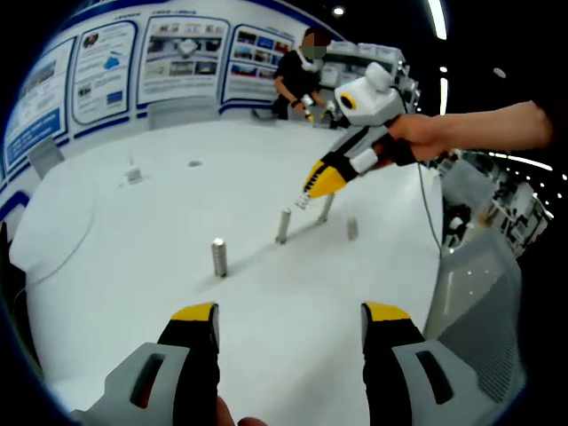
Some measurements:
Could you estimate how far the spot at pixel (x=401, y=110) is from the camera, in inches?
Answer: Close to 7.3 in.
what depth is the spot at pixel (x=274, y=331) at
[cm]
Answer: The depth is 17.6 cm.
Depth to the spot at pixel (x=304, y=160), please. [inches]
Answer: Roughly 23.9 in from the viewpoint.
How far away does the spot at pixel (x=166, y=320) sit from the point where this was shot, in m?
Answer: Looks like 0.151 m.
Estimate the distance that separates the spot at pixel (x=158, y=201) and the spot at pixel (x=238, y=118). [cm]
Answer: Estimated: 229.8 cm.
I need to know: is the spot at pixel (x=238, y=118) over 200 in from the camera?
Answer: No.
